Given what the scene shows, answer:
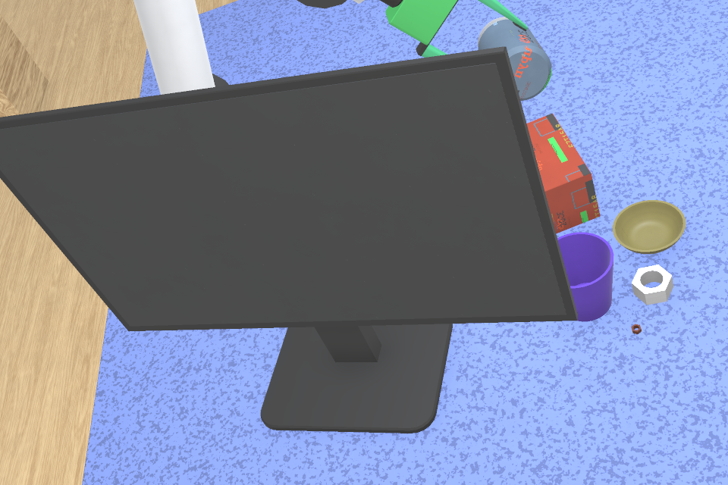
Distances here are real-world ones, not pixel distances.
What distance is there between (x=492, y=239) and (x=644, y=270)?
267mm

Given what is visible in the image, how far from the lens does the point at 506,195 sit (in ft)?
2.678

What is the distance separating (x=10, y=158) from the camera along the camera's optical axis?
928mm

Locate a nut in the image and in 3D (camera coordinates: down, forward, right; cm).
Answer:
[651,276], at (3.9, 104.5, 32.8)

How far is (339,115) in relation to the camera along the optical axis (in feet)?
2.580

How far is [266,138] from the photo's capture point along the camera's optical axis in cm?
82.7

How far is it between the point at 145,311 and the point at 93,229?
146mm

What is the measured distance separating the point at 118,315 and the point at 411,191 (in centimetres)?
46.4

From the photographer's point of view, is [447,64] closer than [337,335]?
Yes

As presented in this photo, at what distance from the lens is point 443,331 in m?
1.090

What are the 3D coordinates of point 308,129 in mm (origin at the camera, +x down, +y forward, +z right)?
(-99, 808, -49)

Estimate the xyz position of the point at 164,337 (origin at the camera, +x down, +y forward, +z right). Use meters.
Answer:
(0.130, 1.254, -0.273)

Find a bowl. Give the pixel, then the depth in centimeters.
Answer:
(649,226), 110.2 centimeters

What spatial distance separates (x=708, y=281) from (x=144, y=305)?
0.651 m

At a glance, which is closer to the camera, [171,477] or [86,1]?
[171,477]

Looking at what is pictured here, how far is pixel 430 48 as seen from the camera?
3.927 feet

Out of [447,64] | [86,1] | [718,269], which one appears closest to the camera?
[447,64]

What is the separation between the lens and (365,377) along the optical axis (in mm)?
1082

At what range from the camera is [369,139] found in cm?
80.1
